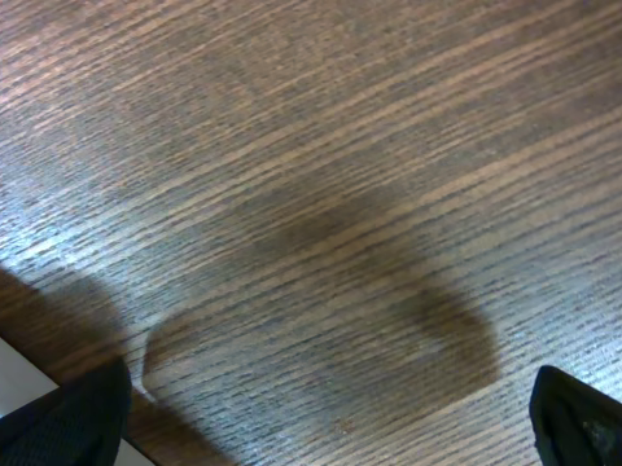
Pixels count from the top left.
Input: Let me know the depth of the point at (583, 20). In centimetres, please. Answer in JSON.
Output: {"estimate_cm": 10}
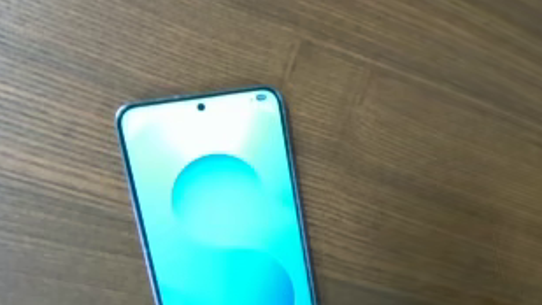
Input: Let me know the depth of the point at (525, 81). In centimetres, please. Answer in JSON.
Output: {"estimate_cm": 29}
